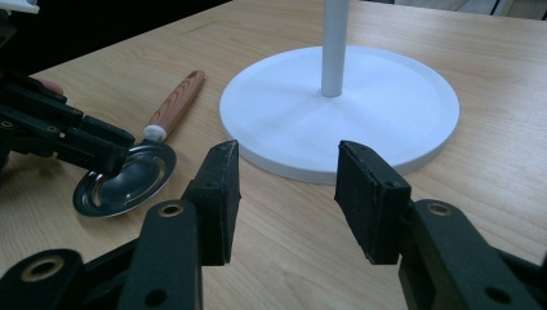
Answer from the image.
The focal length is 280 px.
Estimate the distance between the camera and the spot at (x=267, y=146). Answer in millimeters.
It's about 212 mm away.

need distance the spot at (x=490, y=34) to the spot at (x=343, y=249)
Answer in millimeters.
About 363 mm, straight-line.

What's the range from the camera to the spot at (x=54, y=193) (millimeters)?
Depth: 212 mm.

